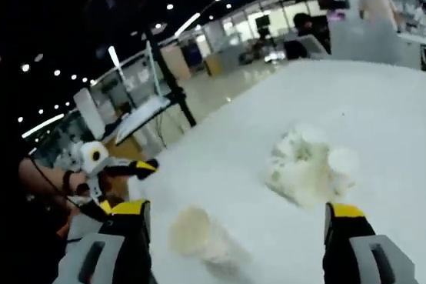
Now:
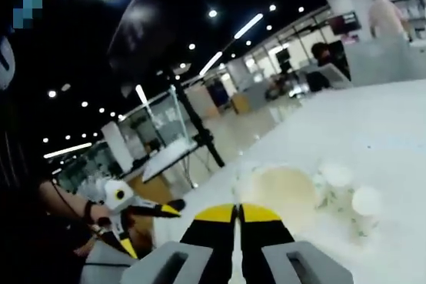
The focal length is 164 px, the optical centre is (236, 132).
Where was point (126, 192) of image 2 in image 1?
[102, 153]
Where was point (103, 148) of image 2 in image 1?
[75, 117]
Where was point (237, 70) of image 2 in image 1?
[214, 32]
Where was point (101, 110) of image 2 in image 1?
[74, 77]
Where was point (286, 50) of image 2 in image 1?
[267, 16]
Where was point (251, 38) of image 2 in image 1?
[232, 2]
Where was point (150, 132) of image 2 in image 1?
[121, 96]
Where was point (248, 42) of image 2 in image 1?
[229, 5]
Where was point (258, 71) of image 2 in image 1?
[235, 35]
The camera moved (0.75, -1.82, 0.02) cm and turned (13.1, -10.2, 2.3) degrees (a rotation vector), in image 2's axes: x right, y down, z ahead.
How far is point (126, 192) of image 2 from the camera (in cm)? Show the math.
Same point in image 1: (102, 153)
Lens distortion: too large to triangulate
Depth ≈ 29.1 cm
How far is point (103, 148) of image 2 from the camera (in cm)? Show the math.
Same point in image 1: (75, 117)
Lens distortion: too large to triangulate
Depth ≈ 448.9 cm
